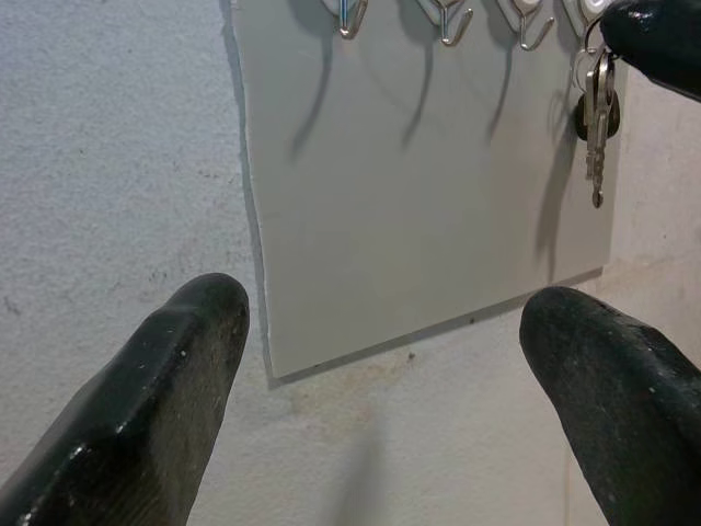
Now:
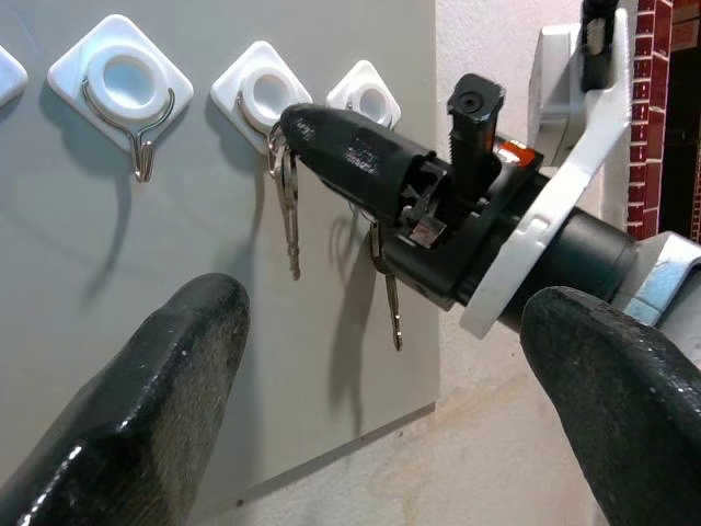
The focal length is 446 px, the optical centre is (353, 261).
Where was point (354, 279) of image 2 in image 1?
[562, 147]
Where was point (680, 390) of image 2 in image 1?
on the gripper
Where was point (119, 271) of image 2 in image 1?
[422, 120]
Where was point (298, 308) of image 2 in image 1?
[523, 166]
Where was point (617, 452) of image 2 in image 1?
on the gripper
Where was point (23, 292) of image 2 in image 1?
[371, 130]
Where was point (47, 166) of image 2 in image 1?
[389, 32]
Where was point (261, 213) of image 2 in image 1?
[508, 81]
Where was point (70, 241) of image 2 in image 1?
[397, 93]
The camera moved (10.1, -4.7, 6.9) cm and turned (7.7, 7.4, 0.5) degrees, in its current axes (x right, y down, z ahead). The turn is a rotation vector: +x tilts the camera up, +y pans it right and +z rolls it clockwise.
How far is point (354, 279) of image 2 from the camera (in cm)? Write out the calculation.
Match in image 1: (562, 147)
Lens distortion: small
With the camera's turn undone = (562, 147) rotated by (-7.7, -7.4, -0.5) degrees = (491, 212)
Disparity in x = 491 - 354 = 137 px
Pixels from centre = 491 - 353 = 138 px
Depth = (focal length * move right - pixels from centre * move ahead) / disparity = (446 * 10.1 - 138 * 6.9) / 137 = (4504.6 - 952.2) / 137 = 3552.4 / 137 = 25.9 cm
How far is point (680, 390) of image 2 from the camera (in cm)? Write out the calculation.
Match in image 1: it moves with the camera, so can't triangulate
Depth by eye ~ 6.0 cm
